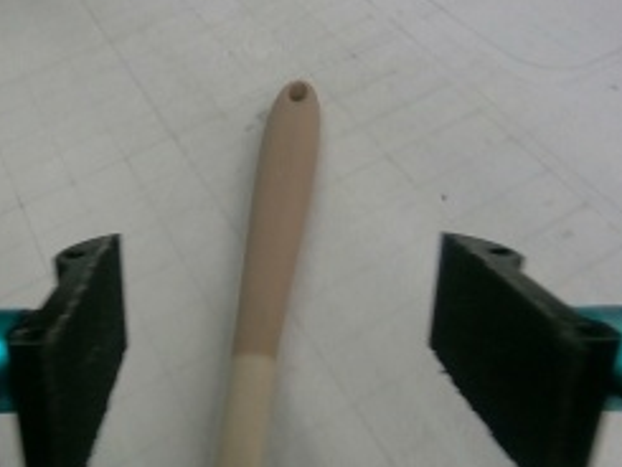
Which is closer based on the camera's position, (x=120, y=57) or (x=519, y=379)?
(x=519, y=379)

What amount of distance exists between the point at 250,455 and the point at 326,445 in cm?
2.4

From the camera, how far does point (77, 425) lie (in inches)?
2.73

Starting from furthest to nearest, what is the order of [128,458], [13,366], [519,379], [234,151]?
1. [234,151]
2. [128,458]
3. [519,379]
4. [13,366]

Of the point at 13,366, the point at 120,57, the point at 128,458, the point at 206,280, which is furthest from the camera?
the point at 120,57

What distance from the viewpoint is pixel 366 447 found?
170mm

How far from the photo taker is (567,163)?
0.23 m

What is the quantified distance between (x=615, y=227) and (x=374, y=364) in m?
0.10

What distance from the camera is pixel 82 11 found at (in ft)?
0.95

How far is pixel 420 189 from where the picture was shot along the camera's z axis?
226 millimetres

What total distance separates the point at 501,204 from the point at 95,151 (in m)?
0.17

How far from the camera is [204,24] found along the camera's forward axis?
0.28 m

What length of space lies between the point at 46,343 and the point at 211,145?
180 mm

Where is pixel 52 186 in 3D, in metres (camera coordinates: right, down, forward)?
(-0.110, -0.020, 0.221)

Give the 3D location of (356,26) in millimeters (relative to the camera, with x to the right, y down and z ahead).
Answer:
(21, -102, 282)

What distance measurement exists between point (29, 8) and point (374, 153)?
211 millimetres

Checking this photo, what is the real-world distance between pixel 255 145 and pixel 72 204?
81 mm

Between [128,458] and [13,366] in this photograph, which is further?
[128,458]

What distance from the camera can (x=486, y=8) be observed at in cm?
29.0

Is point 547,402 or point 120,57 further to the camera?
point 120,57

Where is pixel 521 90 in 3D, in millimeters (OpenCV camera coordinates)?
(89, -62, 258)

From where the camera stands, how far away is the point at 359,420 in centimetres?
17.4

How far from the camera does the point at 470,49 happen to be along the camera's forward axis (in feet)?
0.89
